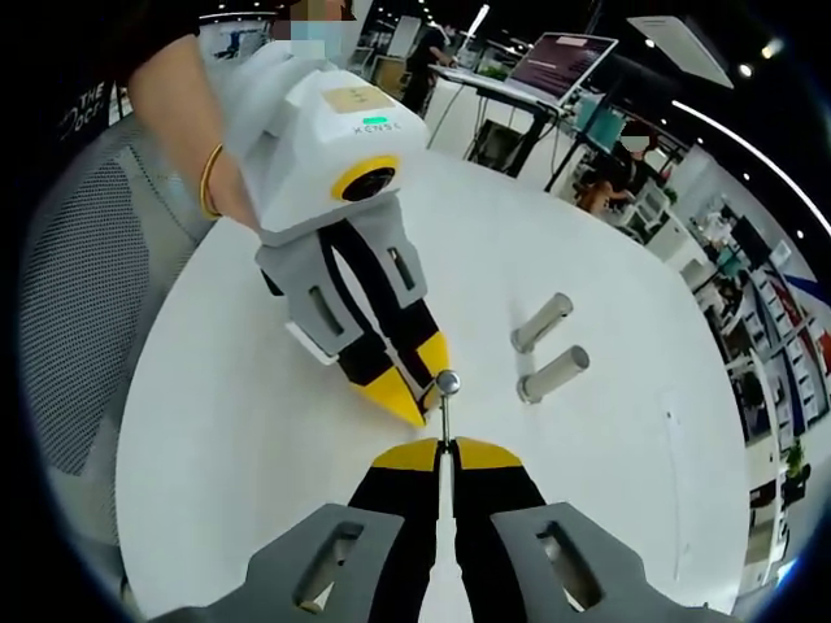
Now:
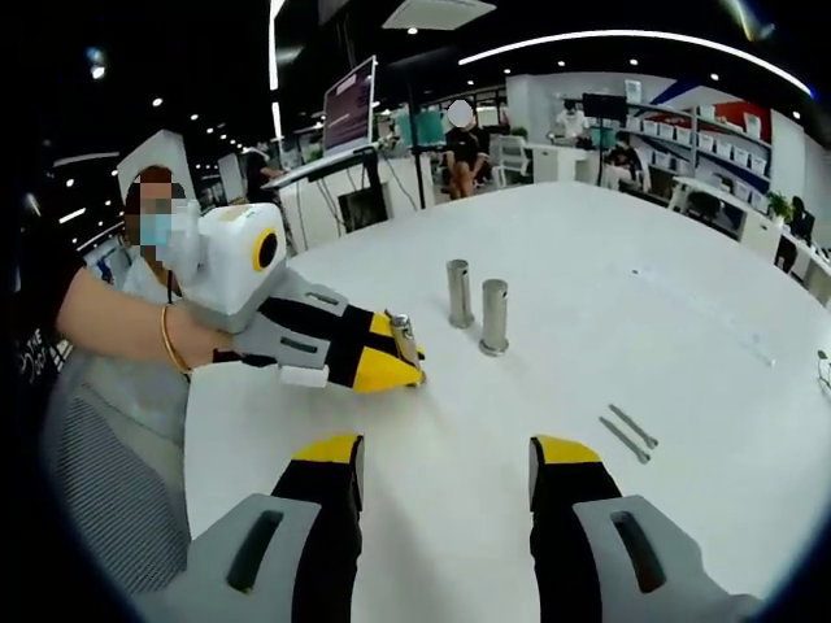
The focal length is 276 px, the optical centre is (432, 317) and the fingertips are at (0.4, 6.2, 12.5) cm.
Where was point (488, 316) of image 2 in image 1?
[551, 370]
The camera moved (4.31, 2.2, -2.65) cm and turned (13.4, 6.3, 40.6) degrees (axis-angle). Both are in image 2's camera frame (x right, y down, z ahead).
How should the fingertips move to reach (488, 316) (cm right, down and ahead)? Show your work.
Same point in image 1: (551, 370)
Lens distortion: too large to triangulate
Estimated depth ≈ 21.3 cm
Right of the camera = (x - centre x) * depth / focal length = (488 - 432) * 21.3 / 276 = 4.3 cm
Down from the camera = (y - centre y) * depth / focal length = (316 - 317) * 21.3 / 276 = -0.1 cm
Offset = (right, down, depth) - fingertips = (4.3, -0.1, 21.3) - (0.4, 6.2, 12.5) = (3.9, -6.3, 8.8) cm
Between the fingers? no
